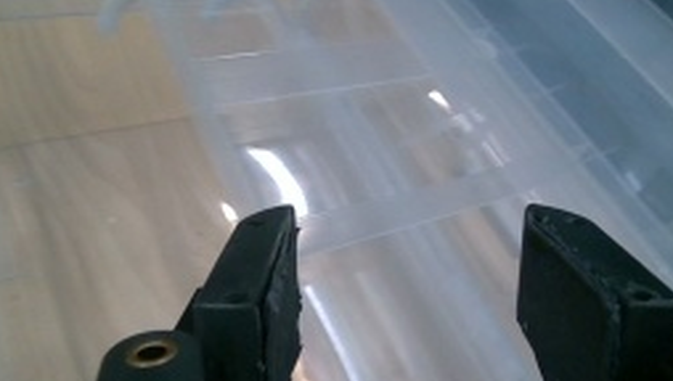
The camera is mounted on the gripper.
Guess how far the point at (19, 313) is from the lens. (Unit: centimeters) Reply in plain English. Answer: The point at (19, 313) sits 30.0 centimeters from the camera.
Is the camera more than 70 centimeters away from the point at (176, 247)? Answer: no
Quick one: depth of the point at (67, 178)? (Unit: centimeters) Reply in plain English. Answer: Seen from the camera, the point at (67, 178) lies at a depth of 35.7 centimeters.
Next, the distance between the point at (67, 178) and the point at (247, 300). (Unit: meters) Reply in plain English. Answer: Taking depth into account, the point at (67, 178) and the point at (247, 300) are 0.323 meters apart.
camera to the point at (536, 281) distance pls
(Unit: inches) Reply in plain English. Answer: The estimated depth of the point at (536, 281) from the camera is 3.6 inches.
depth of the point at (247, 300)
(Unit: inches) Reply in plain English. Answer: Along the camera's viewing axis, the point at (247, 300) is 2.9 inches out.
